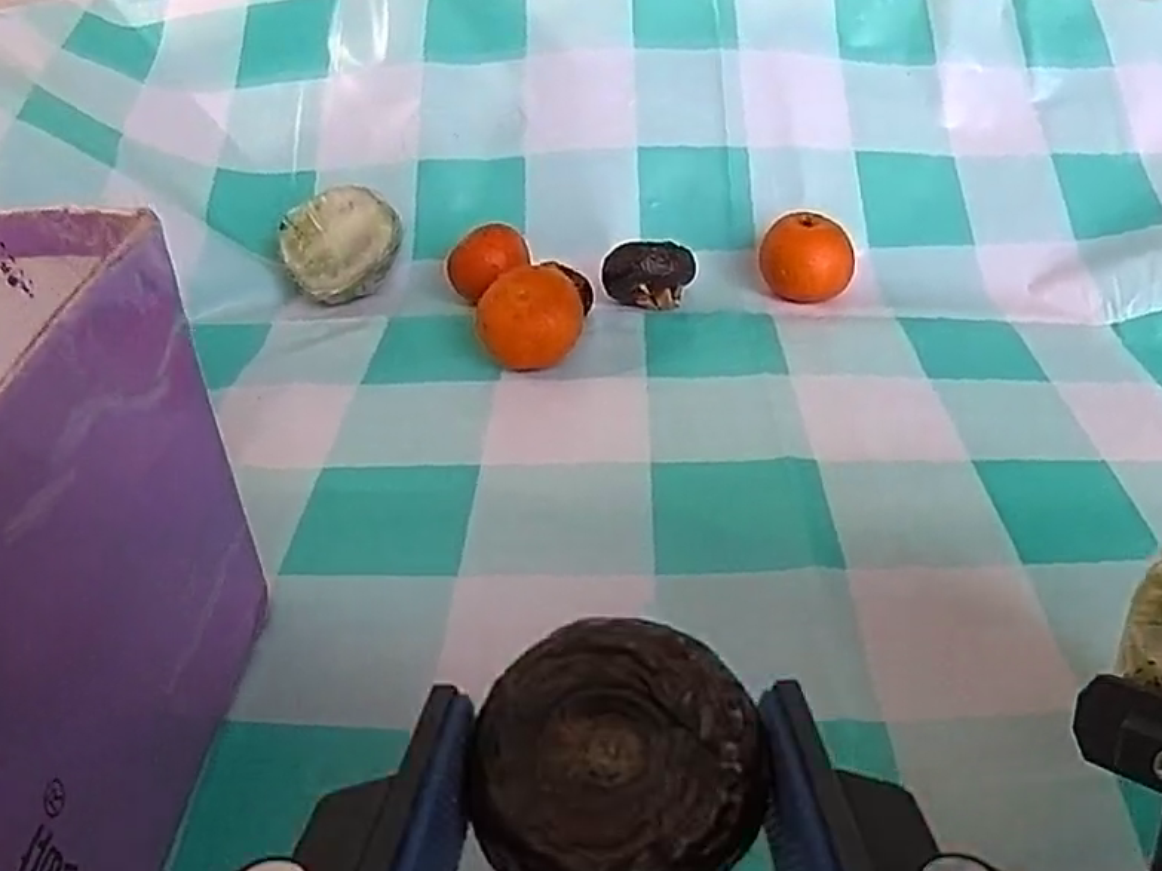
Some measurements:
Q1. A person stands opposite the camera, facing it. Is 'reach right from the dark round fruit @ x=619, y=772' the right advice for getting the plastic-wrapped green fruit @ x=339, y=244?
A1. yes

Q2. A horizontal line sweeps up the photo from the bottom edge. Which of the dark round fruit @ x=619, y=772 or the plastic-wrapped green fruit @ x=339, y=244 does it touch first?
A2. the dark round fruit

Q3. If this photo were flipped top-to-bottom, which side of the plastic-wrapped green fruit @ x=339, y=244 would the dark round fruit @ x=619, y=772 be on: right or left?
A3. right

